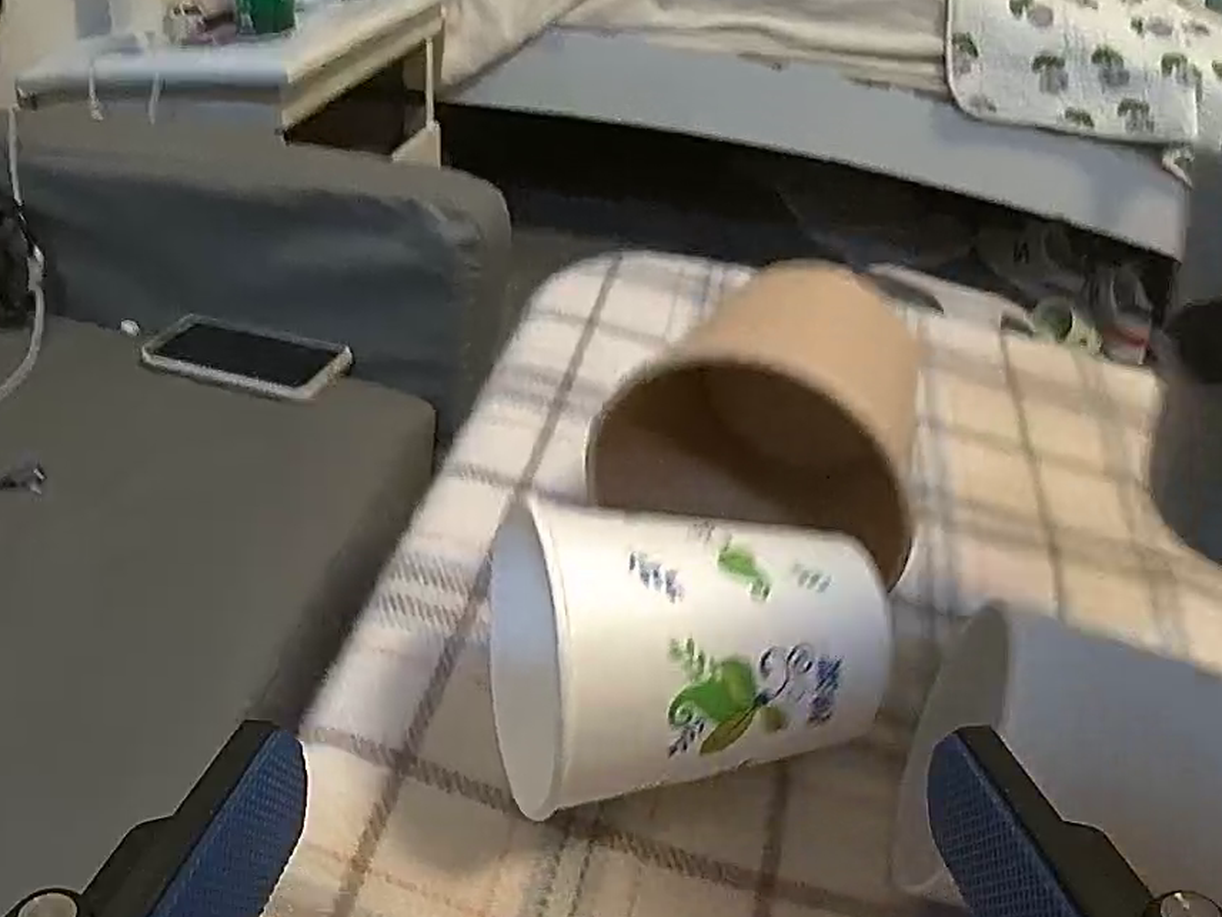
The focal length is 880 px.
Q1. In the wrist camera image, does the phone near (249, 356) need to be moved right or left to be at the white printed cup near (691, 663)?
A1. right

Q2. Can you tell me if the light grey cup near (1134, 749) is right or left of the phone near (249, 356) in this shot?
A2. right

Q3. Toward the white printed cup near (691, 663) in the image: is the brown paper cup near (763, 420) moved up or down?
A3. down

